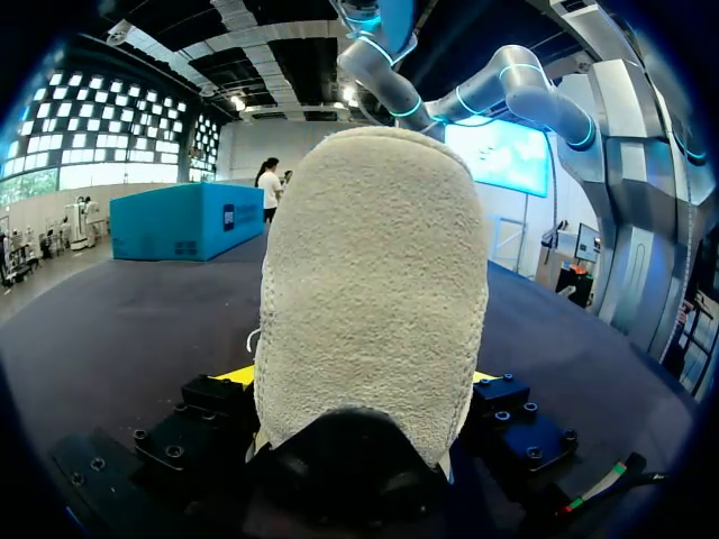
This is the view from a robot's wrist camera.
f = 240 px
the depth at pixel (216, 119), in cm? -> 491.1 centimetres
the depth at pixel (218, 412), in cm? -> 6.3 centimetres
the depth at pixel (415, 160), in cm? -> 6.5 centimetres
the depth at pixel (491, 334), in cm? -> 20.3 centimetres
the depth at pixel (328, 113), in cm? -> 584.8 centimetres
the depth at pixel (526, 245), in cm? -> 283.8 centimetres
